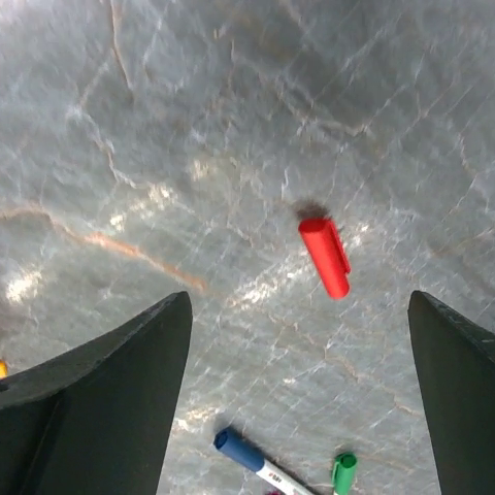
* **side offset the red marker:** right: 0.7 cm
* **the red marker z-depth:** 18.0 cm
